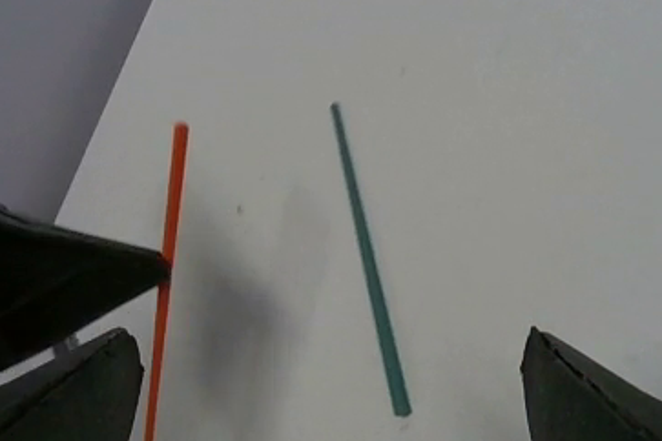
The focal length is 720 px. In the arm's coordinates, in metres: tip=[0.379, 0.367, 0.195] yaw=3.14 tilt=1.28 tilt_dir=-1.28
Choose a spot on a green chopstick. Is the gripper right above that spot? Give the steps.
Green chopstick: pixel (391, 361)
Spot straight below the gripper: (658, 399)
Gap right in the image ~ -0.135 m
Gap up in the image ~ 0.027 m
Image right, in the arm's axes = (cos(yaw), sin(yaw)) = (cos(3.14), sin(3.14)) = (-1.000, 0.002)
Image up, in the arm's axes = (-sin(yaw), cos(yaw)) = (-0.002, -1.000)
Move = gap right * image right + gap up * image up = -0.135 * (-1.000, 0.002) + 0.027 * (-0.002, -1.000) = (0.135, -0.027) m
Target = tip + move = (0.379, 0.367) + (0.135, -0.027) = (0.514, 0.340) m
Length of the move = sqrt(0.135**2 + (-0.027)**2) = 0.138 m
Lined up (within 0.02 m)? 0.138 >= 0.02, so no
